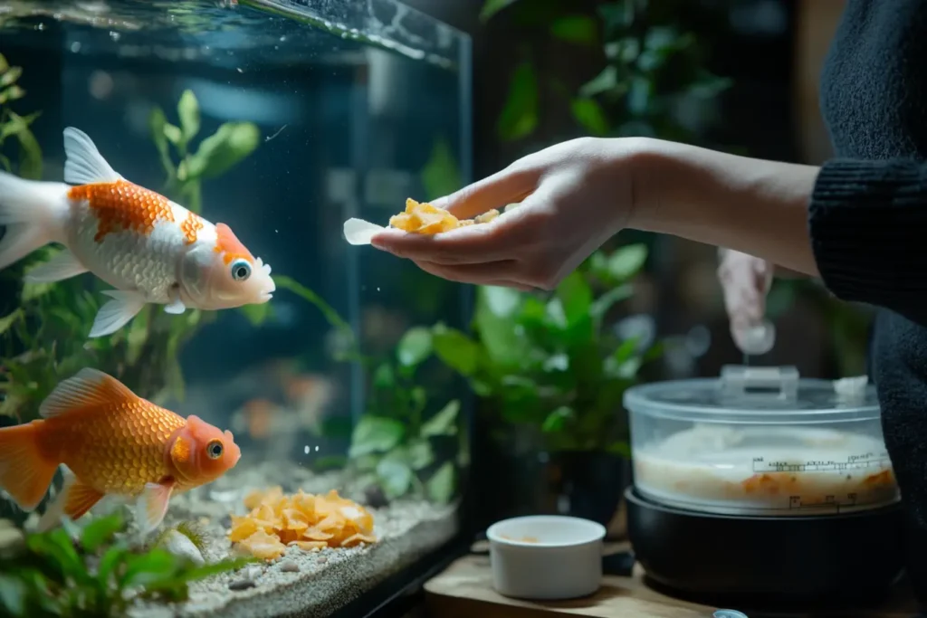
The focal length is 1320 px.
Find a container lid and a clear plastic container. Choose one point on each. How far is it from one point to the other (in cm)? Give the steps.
Container lid: at (756, 398), depth ≈ 99.0 cm
Clear plastic container: at (761, 444), depth ≈ 91.3 cm
Difference in the image plane ≈ 2.9 cm
Depth difference = 99.0 - 91.3 = 7.7 cm
Straight-line distance = √(difference in the image plane² + depth difference²) = √(2.9² + 7.7²) = 8.2 cm
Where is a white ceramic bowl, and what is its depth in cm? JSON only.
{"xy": [546, 556], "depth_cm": 89.8}
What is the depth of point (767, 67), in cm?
121.6
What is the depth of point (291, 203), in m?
0.90
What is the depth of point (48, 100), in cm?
81.7
